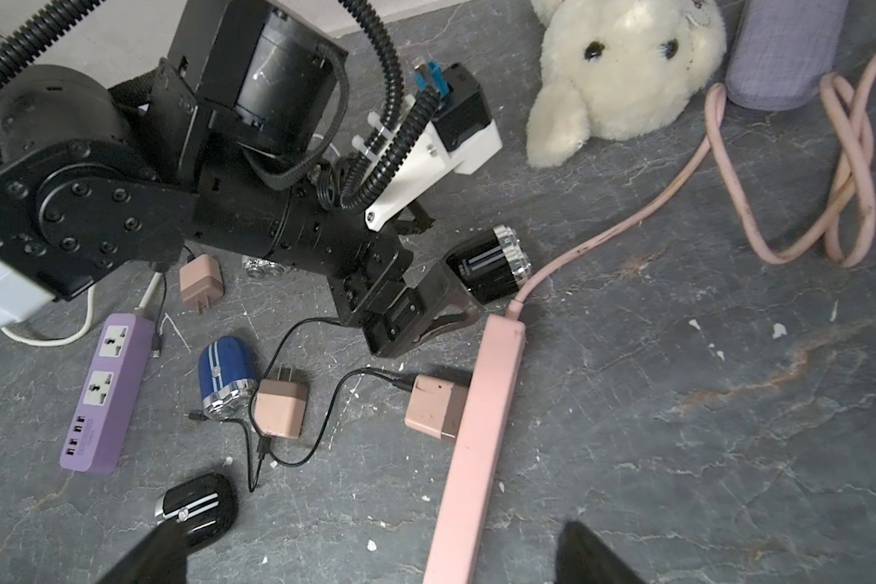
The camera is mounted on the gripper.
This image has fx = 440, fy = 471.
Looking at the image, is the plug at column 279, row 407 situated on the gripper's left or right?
Left
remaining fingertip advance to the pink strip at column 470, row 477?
15 centimetres
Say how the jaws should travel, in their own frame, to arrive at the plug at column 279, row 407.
9 centimetres left, then 17 centimetres down, then 24 centimetres forward
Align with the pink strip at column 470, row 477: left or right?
Right
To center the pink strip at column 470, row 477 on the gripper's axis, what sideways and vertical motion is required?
6 centimetres right, then 15 centimetres down
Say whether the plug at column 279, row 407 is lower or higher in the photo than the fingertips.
Higher
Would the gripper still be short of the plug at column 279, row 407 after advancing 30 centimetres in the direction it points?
No
